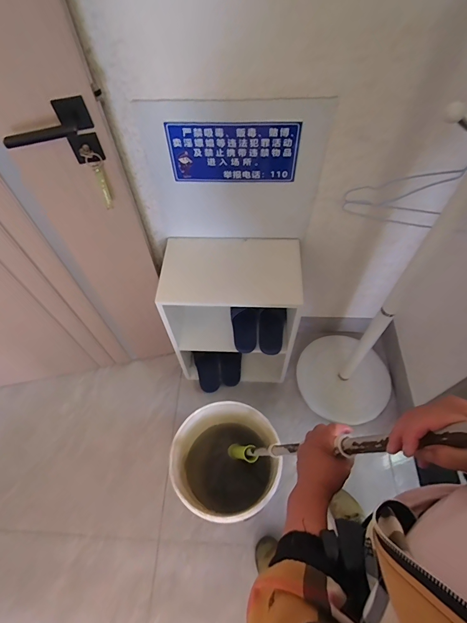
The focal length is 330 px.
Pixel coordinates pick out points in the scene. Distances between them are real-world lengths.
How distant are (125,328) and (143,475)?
56.1 centimetres

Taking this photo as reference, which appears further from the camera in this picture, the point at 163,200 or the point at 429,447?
the point at 163,200

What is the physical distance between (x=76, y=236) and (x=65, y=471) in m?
0.902

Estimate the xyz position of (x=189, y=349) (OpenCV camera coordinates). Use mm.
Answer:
(-155, 132, 1159)

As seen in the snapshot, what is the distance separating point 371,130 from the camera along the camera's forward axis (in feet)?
2.454

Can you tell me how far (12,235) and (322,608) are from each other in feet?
2.952

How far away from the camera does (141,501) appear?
1.203 m

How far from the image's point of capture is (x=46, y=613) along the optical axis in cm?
102.9

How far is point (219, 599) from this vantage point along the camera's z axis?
102.0cm

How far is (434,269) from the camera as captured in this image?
0.937m

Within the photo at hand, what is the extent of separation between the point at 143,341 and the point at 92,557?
29.03 inches

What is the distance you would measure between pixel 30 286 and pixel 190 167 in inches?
22.15

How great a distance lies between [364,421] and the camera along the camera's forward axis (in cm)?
133.1

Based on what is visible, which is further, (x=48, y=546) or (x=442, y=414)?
(x=48, y=546)

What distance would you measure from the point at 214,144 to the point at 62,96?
0.312 m

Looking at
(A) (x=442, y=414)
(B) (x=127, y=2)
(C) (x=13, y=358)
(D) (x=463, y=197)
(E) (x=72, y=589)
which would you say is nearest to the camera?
(A) (x=442, y=414)

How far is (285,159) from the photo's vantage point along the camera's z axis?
78.2 centimetres

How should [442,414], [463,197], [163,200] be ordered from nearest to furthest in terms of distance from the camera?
[442,414], [463,197], [163,200]

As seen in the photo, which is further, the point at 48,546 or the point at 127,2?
the point at 48,546

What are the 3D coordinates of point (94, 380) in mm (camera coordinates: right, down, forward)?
(-611, 303, 1461)

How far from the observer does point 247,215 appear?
3.124ft

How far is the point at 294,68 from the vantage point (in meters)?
0.626

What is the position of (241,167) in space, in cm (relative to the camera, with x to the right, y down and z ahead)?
(1.9, -34.9, 80.6)
